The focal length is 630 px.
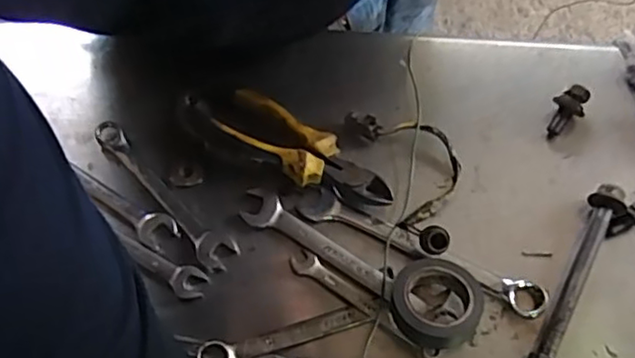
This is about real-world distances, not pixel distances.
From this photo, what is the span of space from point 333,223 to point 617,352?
0.202 meters

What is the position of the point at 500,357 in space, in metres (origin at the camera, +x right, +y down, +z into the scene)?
(0.119, 0.116, 0.407)

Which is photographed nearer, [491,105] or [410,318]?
[410,318]

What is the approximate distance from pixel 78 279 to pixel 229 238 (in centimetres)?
17.6

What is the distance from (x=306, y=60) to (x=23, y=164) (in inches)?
11.83

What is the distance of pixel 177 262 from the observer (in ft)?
1.401

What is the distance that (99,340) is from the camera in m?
0.280

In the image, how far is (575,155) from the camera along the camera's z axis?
46.0 centimetres

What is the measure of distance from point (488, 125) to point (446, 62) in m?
0.064

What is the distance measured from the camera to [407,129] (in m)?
0.459

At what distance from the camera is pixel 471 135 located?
466 millimetres

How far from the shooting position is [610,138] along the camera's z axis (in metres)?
0.465

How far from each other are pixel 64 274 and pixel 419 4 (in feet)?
1.796

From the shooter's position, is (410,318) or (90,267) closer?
(90,267)

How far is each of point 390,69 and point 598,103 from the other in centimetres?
16.0

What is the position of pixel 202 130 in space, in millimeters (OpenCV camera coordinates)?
(-86, -36, 467)

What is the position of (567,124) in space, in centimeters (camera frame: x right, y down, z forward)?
(18.8, -4.1, 47.0)

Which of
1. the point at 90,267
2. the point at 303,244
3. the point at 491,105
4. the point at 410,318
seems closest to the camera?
the point at 90,267

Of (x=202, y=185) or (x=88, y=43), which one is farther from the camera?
(x=88, y=43)

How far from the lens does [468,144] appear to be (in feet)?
1.522

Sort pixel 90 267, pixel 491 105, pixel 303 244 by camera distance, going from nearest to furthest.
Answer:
1. pixel 90 267
2. pixel 303 244
3. pixel 491 105

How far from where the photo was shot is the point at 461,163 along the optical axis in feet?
1.496

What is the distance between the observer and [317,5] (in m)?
0.384
